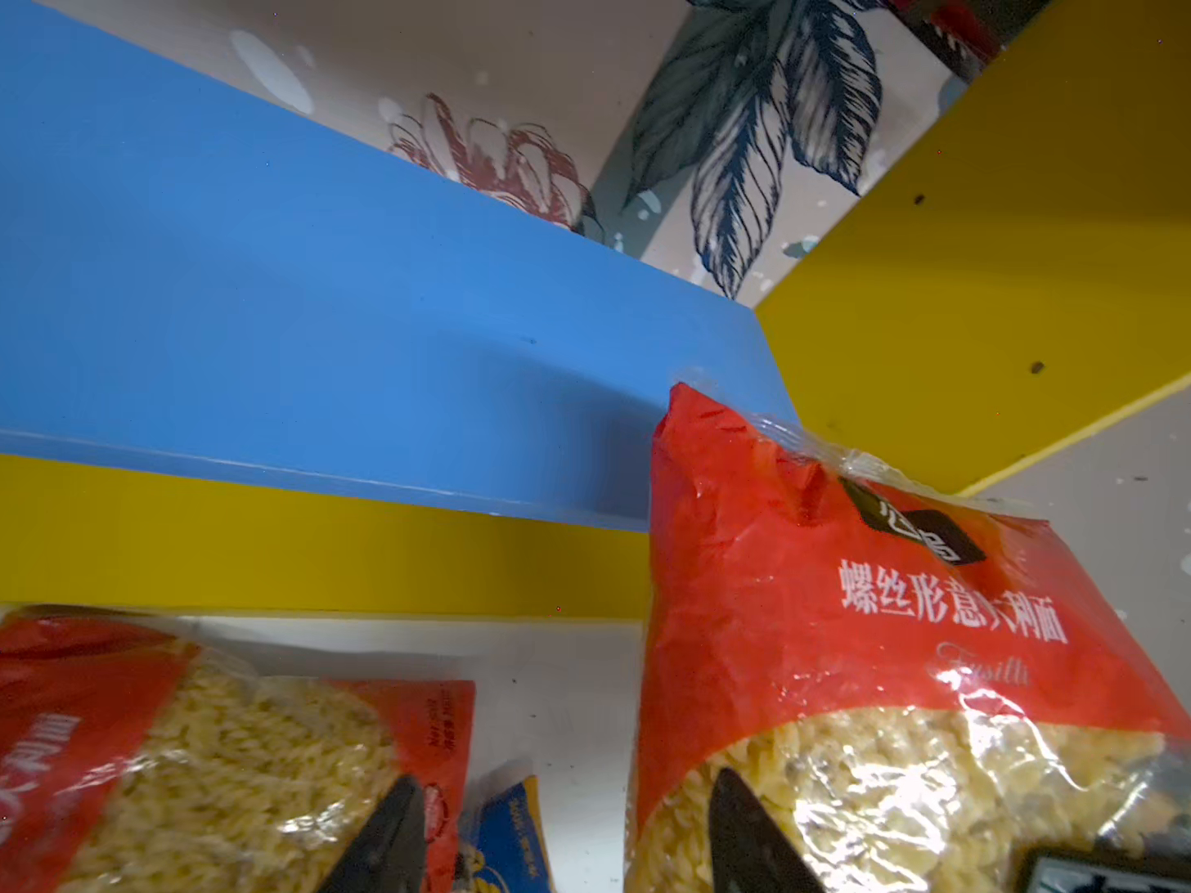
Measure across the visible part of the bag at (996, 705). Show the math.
Physical span: about 16.3 cm
Edge pixels: (643, 682), (1189, 719)
Apparent span = sqrt((1189 - 643)^2 + (719 - 682)^2) = 547 px
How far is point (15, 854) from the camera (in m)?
0.17
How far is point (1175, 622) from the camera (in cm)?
59.0
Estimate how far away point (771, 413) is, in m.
0.38
